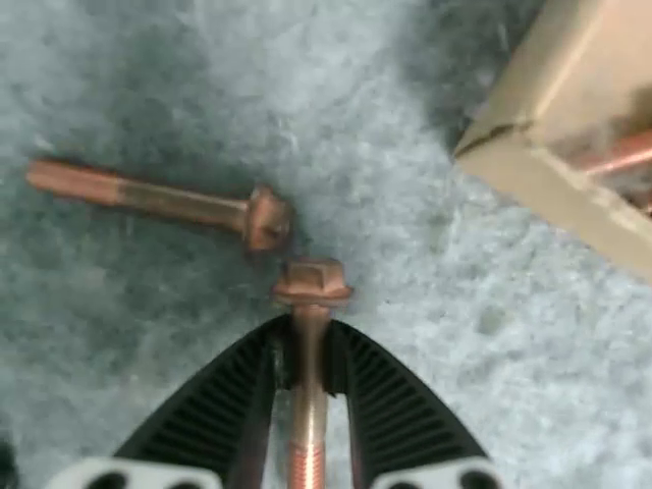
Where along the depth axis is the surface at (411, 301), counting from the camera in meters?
About 0.134 meters.

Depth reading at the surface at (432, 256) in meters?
About 0.134 meters.

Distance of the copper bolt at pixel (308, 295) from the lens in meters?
About 0.116 meters.

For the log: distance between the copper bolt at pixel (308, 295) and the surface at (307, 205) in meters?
About 0.030 meters.

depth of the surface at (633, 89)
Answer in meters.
About 0.133 meters.

